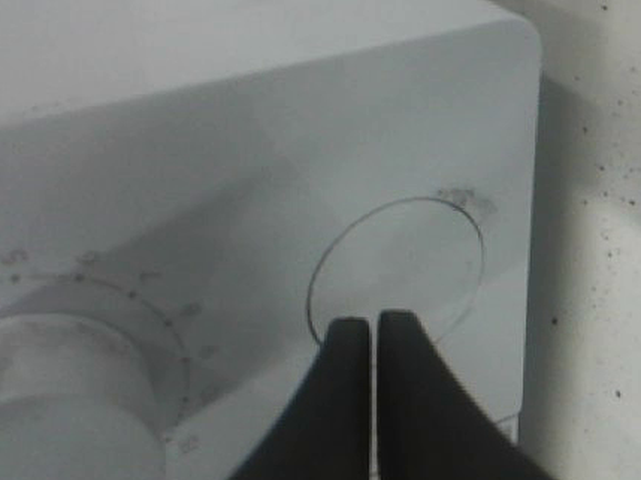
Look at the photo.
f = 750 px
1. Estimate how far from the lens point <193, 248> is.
11.4 cm
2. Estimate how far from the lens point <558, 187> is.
16.0 cm
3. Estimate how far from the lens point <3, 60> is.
11.3 cm
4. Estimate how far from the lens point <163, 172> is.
10.7 cm
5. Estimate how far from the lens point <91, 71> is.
10.9 cm
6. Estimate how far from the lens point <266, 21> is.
12.6 cm
